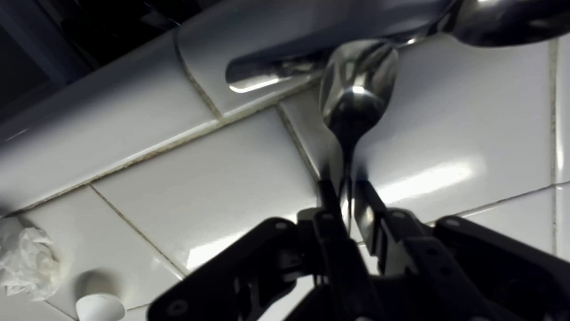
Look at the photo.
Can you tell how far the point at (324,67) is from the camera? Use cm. About 13.3 centimetres
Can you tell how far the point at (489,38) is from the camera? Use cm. About 12.2 centimetres
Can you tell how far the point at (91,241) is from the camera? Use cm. About 20.3 centimetres
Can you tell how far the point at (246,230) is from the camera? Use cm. About 19.7 centimetres
